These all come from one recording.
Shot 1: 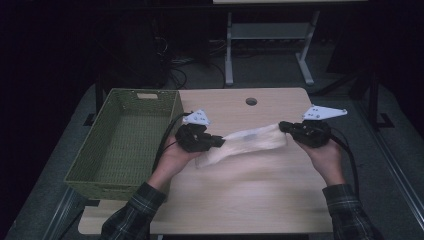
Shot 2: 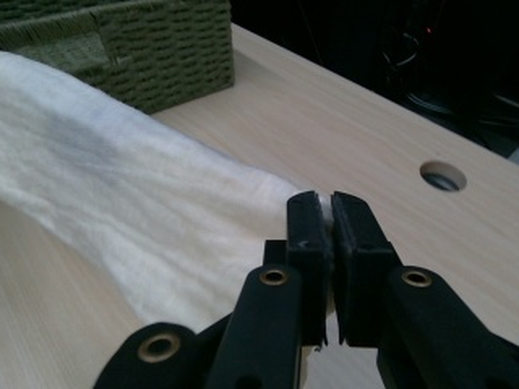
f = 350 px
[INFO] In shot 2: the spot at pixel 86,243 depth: 15.6 cm
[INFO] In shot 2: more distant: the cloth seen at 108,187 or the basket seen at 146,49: The basket
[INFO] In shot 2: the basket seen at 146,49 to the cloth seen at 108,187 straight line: 29.1 cm
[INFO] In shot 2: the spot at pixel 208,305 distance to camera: 12.2 cm
